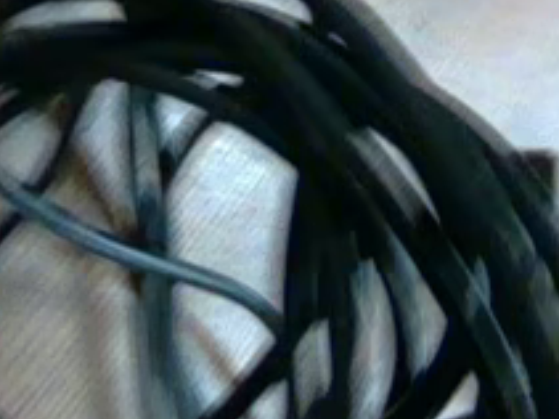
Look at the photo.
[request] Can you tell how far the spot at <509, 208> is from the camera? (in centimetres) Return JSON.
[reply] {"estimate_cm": 8.7}
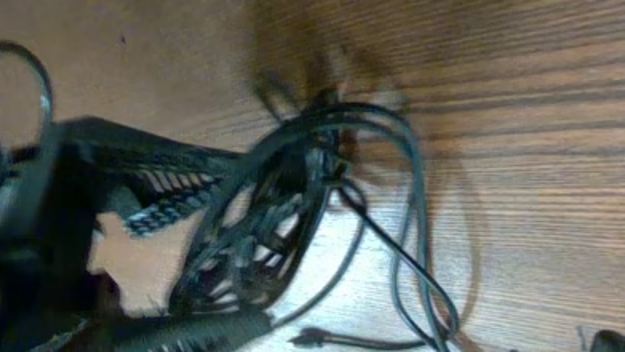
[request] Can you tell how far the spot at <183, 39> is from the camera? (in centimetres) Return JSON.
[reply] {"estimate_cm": 28.6}
